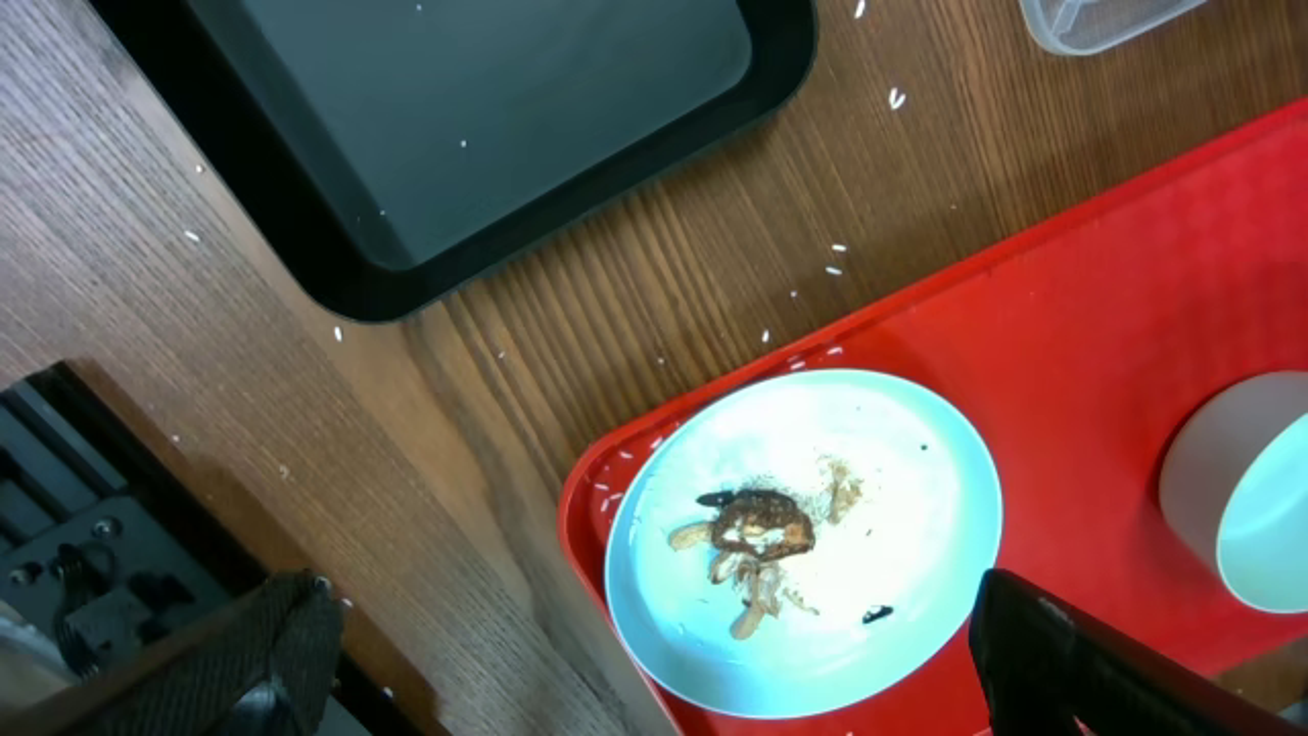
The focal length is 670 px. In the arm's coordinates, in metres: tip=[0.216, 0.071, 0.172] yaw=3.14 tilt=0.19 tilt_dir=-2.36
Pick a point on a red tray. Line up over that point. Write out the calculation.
Red tray: pixel (1129, 307)
Where the gripper would land: (592, 306)
Error right in the image ≈ 0.244 m
Error up in the image ≈ -0.005 m
Image right, in the arm's axes = (cos(yaw), sin(yaw)) = (cos(3.14), sin(3.14)) = (-1.000, 0.002)
Image up, in the arm's axes = (-sin(yaw), cos(yaw)) = (-0.002, -1.000)
Move = error right · image right + error up · image up = 0.244 · (-1.000, 0.002) + (-0.005) · (-0.002, -1.000) = (-0.244, 0.005) m
Goal = tip + move = (0.216, 0.071) + (-0.244, 0.005) = (-0.028, 0.076) m
Distance to move = √((-0.244)² + 0.005²) = 0.244 m
Lined up before moving (within 0.02 m)? 0.244 ≥ 0.02, so no
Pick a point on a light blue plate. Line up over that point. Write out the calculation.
Light blue plate: pixel (810, 665)
Where the gripper would land: (592, 306)
Error right in the image ≈ 0.105 m
Error up in the image ≈ -0.187 m
Image right, in the arm's axes = (cos(yaw), sin(yaw)) = (cos(3.14), sin(3.14)) = (-1.000, 0.002)
Image up, in the arm's axes = (-sin(yaw), cos(yaw)) = (-0.002, -1.000)
Move = error right · image right + error up · image up = 0.105 · (-1.000, 0.002) + (-0.187) · (-0.002, -1.000) = (-0.105, 0.187) m
Goal = tip + move = (0.216, 0.071) + (-0.105, 0.187) = (0.111, 0.258) m
Distance to move = √((-0.105)² + 0.187²) = 0.214 m
Lined up before moving (within 0.02 m)? 0.214 ≥ 0.02, so no
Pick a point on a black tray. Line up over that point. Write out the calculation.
Black tray: pixel (375, 262)
Where the gripper would land: (592, 306)
Error right in the image ≈ -0.083 m
Error up in the image ≈ 0.020 m
Image right, in the arm's axes = (cos(yaw), sin(yaw)) = (cos(3.14), sin(3.14)) = (-1.000, 0.002)
Image up, in the arm's axes = (-sin(yaw), cos(yaw)) = (-0.002, -1.000)
Move = error right · image right + error up · image up = -0.083 · (-1.000, 0.002) + 0.020 · (-0.002, -1.000) = (0.083, -0.020) m
Goal = tip + move = (0.216, 0.071) + (0.083, -0.020) = (0.299, 0.051) m
Distance to move = √(0.083² + (-0.020)²) = 0.085 m
Lined up before moving (within 0.02 m)? 0.085 ≥ 0.02, so no
